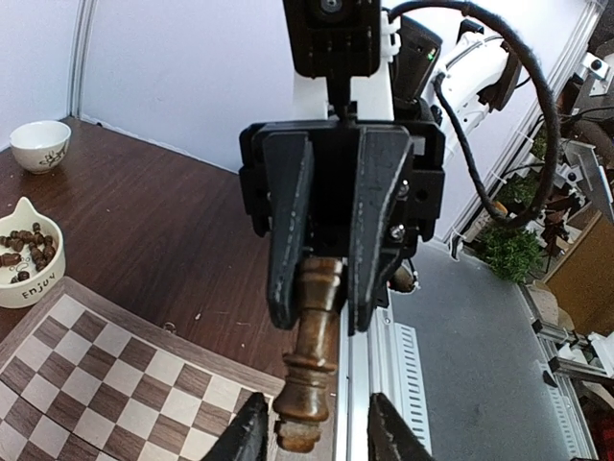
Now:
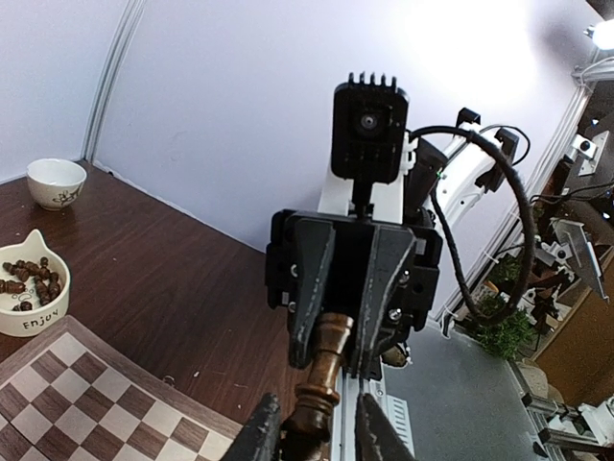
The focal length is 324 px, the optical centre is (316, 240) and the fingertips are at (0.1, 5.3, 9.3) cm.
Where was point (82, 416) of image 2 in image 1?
[87, 376]
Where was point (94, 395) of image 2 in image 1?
[96, 353]
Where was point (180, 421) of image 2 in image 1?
[183, 368]
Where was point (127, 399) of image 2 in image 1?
[128, 352]
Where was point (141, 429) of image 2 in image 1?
[145, 382]
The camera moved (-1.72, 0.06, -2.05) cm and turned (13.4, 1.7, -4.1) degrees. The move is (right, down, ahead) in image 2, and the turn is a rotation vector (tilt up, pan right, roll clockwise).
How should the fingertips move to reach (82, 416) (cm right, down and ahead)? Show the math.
Same point in image 1: (87, 376)
Lens distortion: large, but it has little effect on this depth
With the camera's turn undone = (87, 376) rotated by (-13.4, -1.7, 4.1) degrees = (26, 461)
Parallax in x = 26 - 82 = -56 px
Pixels from centre = 26 - 316 = -290 px
Depth = (focal length * move right - pixels from centre * move ahead) / parallax = (324 * (-1.72) - (-290) * (-2.05)) / (-56) = (-557.28 - 594.5) / (-56) = -1151.78 / (-56) = 20.6 cm
Right of the camera: about -20.7 cm
Down from the camera: about 15.6 cm
Offset = (right, down, depth) - fingertips = (-20.7, 15.6, 20.6) - (0.1, 5.3, 9.3) = (-20.8, 10.3, 11.3) cm
Between the fingers? no
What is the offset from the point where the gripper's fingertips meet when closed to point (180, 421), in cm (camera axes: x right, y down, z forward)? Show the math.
Same point in image 1: (183, 368)
Lens distortion: too large to triangulate
Depth by eye: about 26.2 cm
Right of the camera: about -13.1 cm
Down from the camera: about 17.5 cm
Offset = (right, down, depth) - fingertips = (-13.1, 17.5, 26.2) - (0.1, 5.3, 9.3) = (-13.2, 12.2, 16.9) cm
Between the fingers? no
